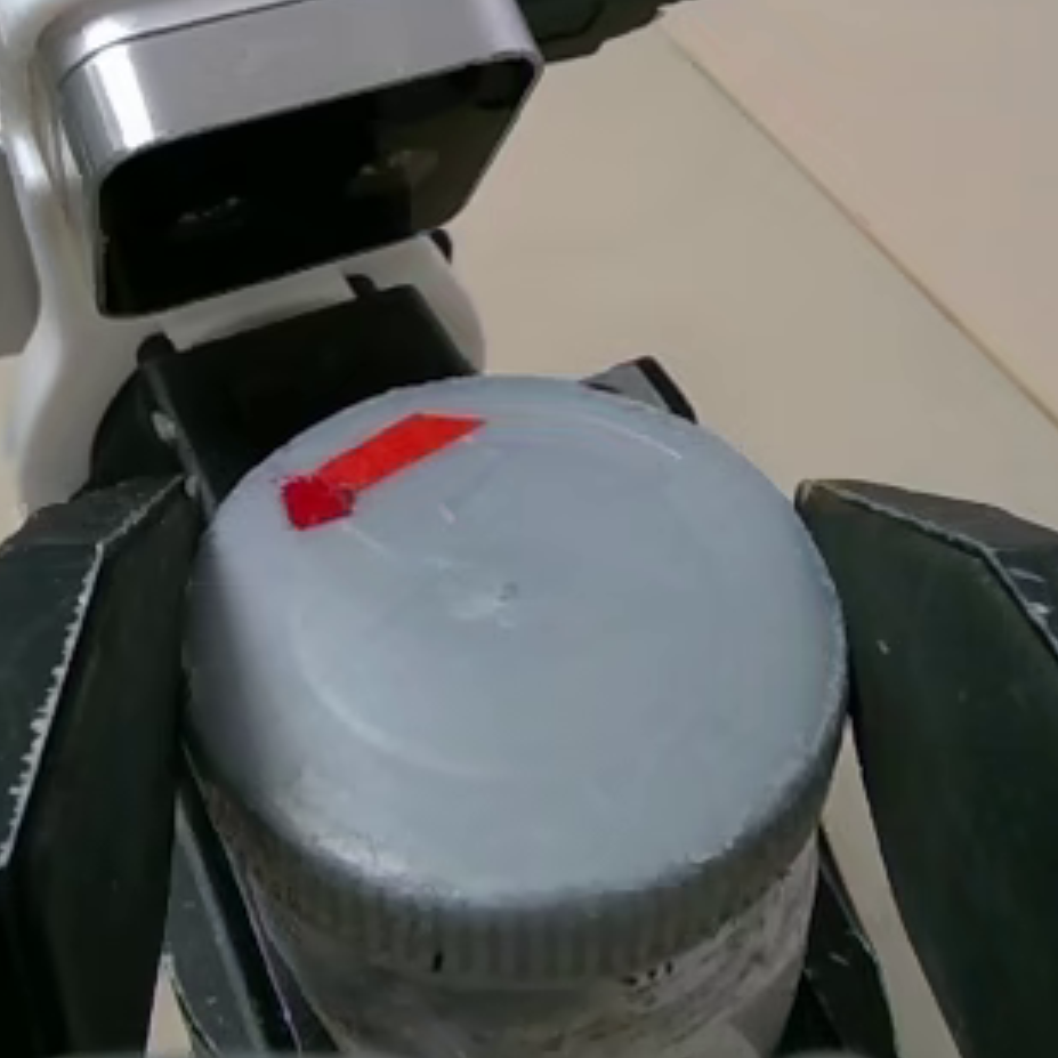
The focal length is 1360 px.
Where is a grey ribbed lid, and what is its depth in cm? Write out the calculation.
Pixel: (518, 672)
Edge pixels: (190, 677), (840, 677)
Apparent size = 840 - 190 = 650 px
True size: about 4.2 cm
Depth = focal length * true size / apparent size = 1360 * 4.2 / 650 = 8.8 cm
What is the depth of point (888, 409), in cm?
37.9
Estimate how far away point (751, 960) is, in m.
0.09
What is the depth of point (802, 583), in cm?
9.1
